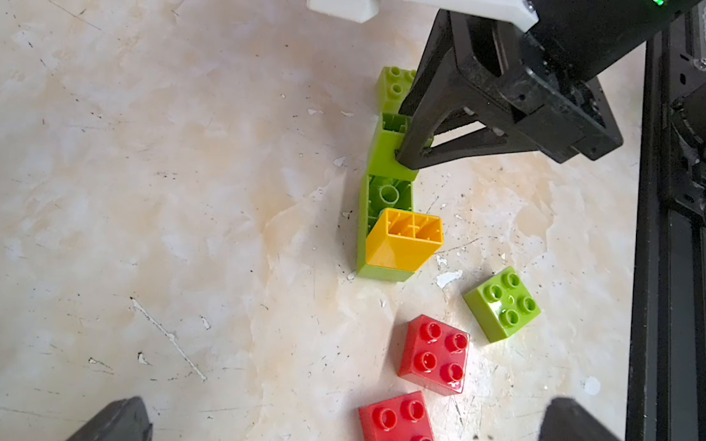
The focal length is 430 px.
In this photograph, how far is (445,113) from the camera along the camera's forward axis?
8.11 inches

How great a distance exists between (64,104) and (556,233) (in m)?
0.354

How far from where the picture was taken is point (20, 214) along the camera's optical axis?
0.233 m

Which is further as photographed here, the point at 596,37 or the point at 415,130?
the point at 415,130

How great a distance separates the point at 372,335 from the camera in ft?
0.861

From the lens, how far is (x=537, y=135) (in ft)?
0.592

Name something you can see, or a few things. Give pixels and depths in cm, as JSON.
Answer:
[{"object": "green brick", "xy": [501, 305], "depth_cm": 27.2}]

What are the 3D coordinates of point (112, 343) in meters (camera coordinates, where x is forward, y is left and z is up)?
(0.223, 0.125, -0.059)

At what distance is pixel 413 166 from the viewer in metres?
0.255

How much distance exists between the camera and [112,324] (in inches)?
8.89

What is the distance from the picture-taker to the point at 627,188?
36.9 centimetres

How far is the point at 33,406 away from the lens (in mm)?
204

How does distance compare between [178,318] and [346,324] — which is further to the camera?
[346,324]

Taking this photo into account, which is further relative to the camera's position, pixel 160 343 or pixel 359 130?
pixel 359 130

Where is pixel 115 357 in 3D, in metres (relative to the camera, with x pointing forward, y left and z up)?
(0.221, 0.122, -0.065)

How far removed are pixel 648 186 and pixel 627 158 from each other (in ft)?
0.091

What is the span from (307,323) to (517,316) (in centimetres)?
12.7

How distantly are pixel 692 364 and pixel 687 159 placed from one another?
6.73 inches
